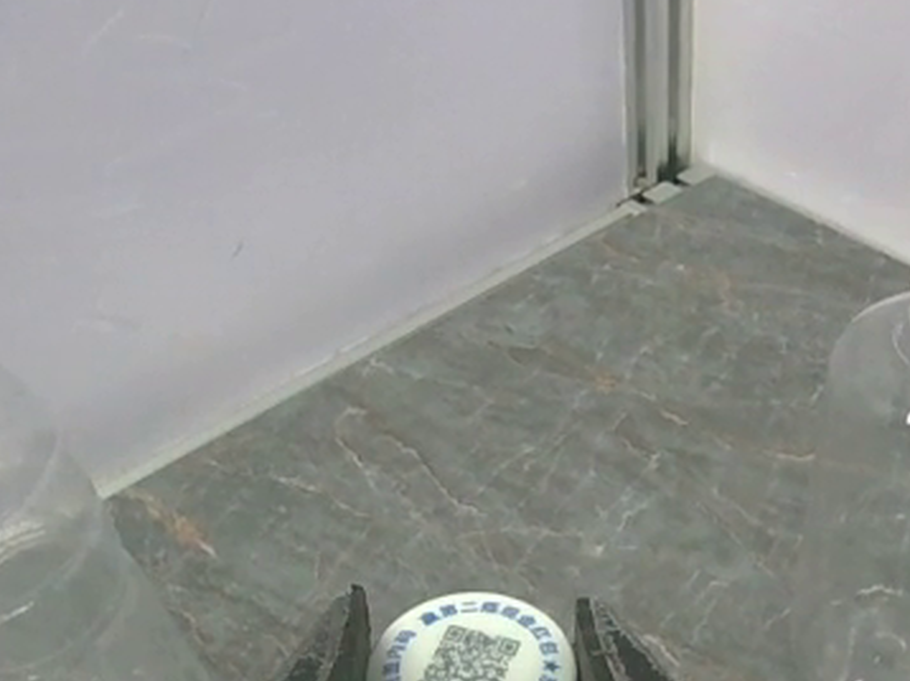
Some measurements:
What is the current distance between the fingertips and the white bottle cap @ (474, 677)? Answer: 2.5 cm.
